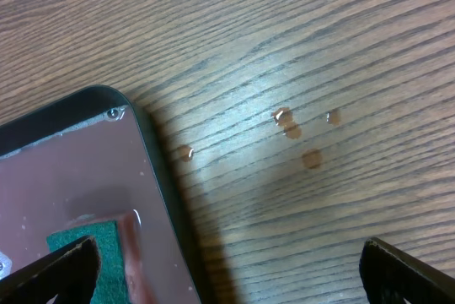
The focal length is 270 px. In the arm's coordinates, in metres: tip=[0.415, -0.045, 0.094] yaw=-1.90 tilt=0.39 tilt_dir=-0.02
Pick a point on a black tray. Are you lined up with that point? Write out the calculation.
Black tray: pixel (45, 186)
Spot straight below the gripper: (246, 192)
Error right in the picture ≈ -0.157 m
Error up in the picture ≈ -0.001 m
Picture right, in the arm's axes = (cos(yaw), sin(yaw)) = (cos(-1.90), sin(-1.90)) = (-0.323, -0.946)
Picture up, in the arm's axes = (-sin(yaw), cos(yaw)) = (0.946, -0.323)
Move = error right · picture right + error up · picture up = -0.157 · (-0.323, -0.946) + (-0.001) · (0.946, -0.323) = (0.050, 0.149) m
New position = tip + move = (0.415, -0.045) + (0.050, 0.149) = (0.465, 0.104) m
Length of the move = √(0.050² + 0.149²) = 0.157 m
Lined up (within 0.02 m)? 0.157 ≥ 0.02, so no
